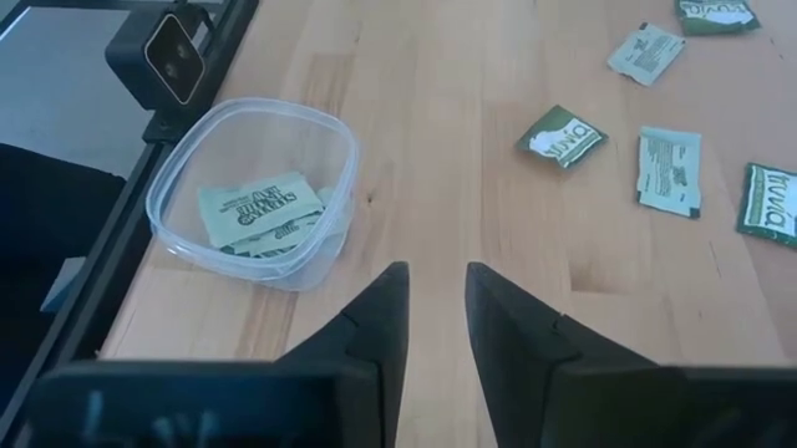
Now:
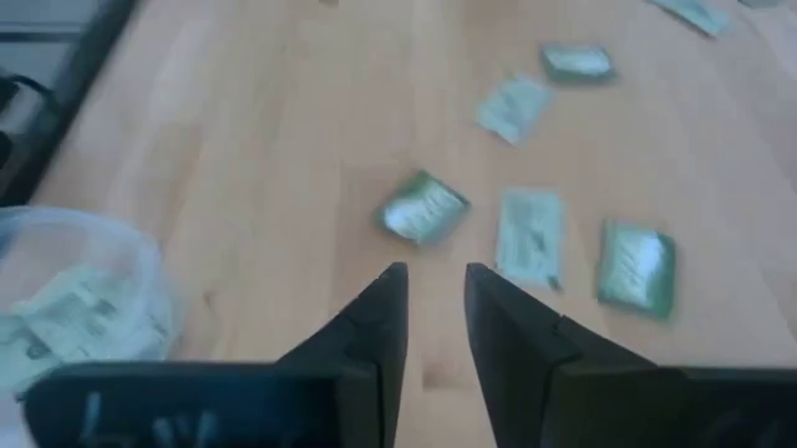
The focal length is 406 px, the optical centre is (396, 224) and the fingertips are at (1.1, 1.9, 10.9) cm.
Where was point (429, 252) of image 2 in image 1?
[571, 177]
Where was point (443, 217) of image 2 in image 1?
[584, 147]
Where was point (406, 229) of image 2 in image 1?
[550, 155]
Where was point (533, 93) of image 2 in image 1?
[667, 41]
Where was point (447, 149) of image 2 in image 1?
[581, 90]
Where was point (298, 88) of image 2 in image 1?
[433, 29]
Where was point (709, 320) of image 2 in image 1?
out of view
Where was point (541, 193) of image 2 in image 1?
[680, 133]
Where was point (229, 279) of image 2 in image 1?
[389, 183]
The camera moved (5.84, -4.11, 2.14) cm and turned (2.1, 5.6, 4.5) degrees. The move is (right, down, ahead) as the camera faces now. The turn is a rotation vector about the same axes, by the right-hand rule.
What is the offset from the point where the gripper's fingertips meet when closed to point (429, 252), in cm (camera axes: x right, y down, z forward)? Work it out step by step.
Match in image 1: (571, 177)
Lens distortion: small
With the camera's turn undone = (571, 177) rotated by (-2.1, -5.6, -4.5) degrees = (522, 182)
Shift in x = 522 − 429 = 93 px
Pixels from centre = 522 − 396 = 126 px
Depth = (focal length × move right − pixels from centre × move ahead) / shift = (406 × 5.84 − 126 × 2.14) / 93 = (2371.04 − 269.64) / 93 = 2101.4 / 93 = 22.6 cm
Right of the camera = (x − centre x) × depth / focal length = (429 − 396) × 22.6 / 406 = 1.8 cm
Down from the camera = (y − centre y) × depth / focal length = (252 − 224) × 22.6 / 406 = 1.6 cm
From the fingertips = (right, down, depth) − fingertips = (1.8, 1.6, 22.6) − (1.1, 1.9, 10.9) = (0.7, -0.3, 11.7) cm
Between the fingers? no
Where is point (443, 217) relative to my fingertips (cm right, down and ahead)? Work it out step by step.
Match in image 1: (584, 147)
Lens distortion: small
With the camera's turn undone = (584, 147) rotated by (-2.1, -5.6, -4.5) degrees = (531, 153)
Shift in x = 531 − 443 = 88 px
Pixels from centre = 531 − 396 = 135 px
Depth = (focal length × move right − pixels from centre × move ahead) / shift = (406 × 5.84 − 135 × 2.14) / 88 = (2371.04 − 288.9) / 88 = 2082.14 / 88 = 23.7 cm
Right of the camera = (x − centre x) × depth / focal length = (443 − 396) × 23.7 / 406 = 2.7 cm
Down from the camera = (y − centre y) × depth / focal length = (217 − 224) × 23.7 / 406 = -0.4 cm
From the fingertips = (right, down, depth) − fingertips = (2.7, -0.4, 23.7) − (1.1, 1.9, 10.9) = (1.6, -2.3, 12.8) cm
Between the fingers? no
